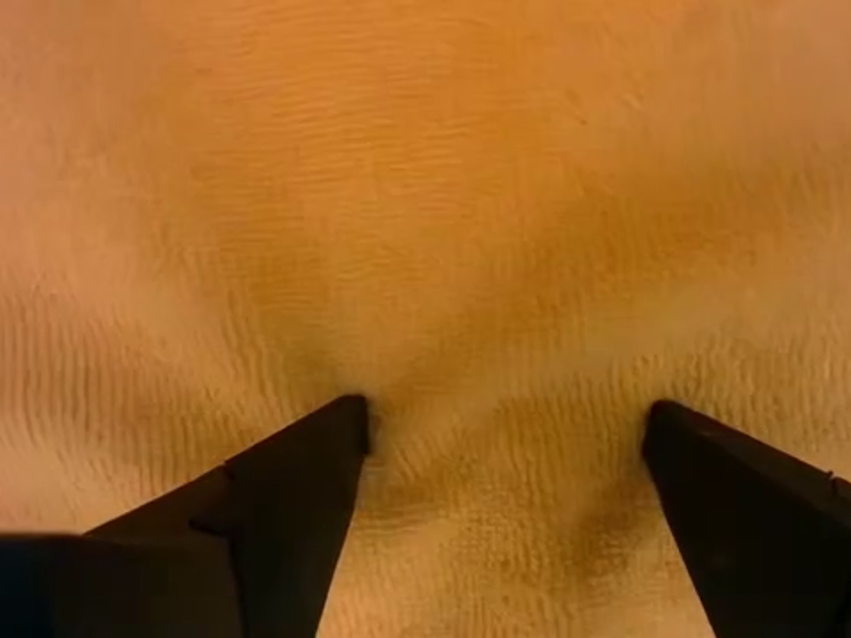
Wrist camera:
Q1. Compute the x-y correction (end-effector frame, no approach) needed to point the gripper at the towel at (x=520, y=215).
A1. Go 1 millimetre right and 39 millimetres up.

